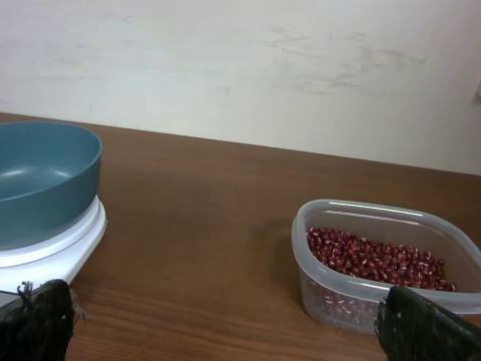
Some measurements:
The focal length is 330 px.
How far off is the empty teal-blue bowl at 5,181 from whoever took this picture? Looks like 14.3 in.
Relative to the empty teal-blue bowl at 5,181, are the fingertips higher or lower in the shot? In the shot, the fingertips appear lower than the empty teal-blue bowl at 5,181.
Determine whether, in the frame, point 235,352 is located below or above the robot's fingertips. In the frame, point 235,352 is below the robot's fingertips.
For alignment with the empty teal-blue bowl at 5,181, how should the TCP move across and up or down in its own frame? Move 10.1 in to the left and 3.2 in down.
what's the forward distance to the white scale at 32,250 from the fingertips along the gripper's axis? Approximately 6.4 in.
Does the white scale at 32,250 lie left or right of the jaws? It's left for the white scale at 32,250.
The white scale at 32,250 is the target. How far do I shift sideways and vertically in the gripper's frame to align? The sideways and vertical offset from the gripper's axis to the white scale at 32,250 is 7.0 in to the left and 4.1 in down.
